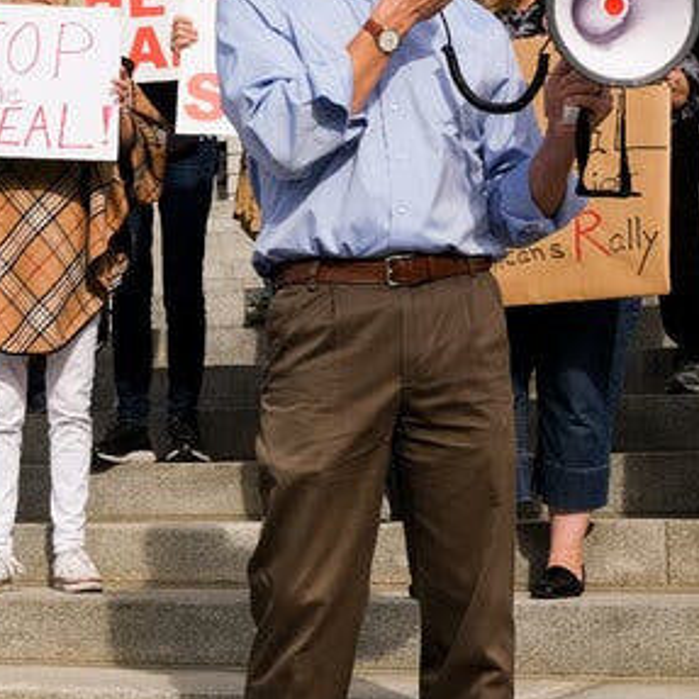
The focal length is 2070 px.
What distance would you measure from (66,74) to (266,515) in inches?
110

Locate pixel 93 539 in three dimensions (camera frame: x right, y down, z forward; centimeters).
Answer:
(-77, 57, 626)

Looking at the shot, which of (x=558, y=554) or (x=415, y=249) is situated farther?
(x=558, y=554)

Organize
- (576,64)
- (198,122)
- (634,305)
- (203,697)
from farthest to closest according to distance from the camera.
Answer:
1. (198,122)
2. (634,305)
3. (203,697)
4. (576,64)

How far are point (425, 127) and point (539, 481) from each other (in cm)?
228

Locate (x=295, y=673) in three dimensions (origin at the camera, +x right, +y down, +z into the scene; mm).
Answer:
(-96, 584, 3756)

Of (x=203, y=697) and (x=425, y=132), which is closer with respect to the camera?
(x=425, y=132)

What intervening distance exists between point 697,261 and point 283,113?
3.43 meters

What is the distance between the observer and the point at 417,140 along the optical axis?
3827 millimetres

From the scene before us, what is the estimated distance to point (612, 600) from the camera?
510cm

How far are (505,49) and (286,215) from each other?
584mm

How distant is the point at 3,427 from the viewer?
6045 millimetres

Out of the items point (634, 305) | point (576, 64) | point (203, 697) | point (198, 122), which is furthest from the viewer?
point (198, 122)

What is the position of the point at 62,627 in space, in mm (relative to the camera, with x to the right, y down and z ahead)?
(-771, 745, 5611)

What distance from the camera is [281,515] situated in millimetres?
3746

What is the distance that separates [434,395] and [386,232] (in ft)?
1.03

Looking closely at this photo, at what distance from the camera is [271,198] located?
3.92 m

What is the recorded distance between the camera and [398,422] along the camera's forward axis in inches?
151

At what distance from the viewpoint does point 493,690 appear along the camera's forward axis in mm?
3796

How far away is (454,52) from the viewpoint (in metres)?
3.88

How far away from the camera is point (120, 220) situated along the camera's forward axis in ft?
20.9

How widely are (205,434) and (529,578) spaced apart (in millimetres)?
2215
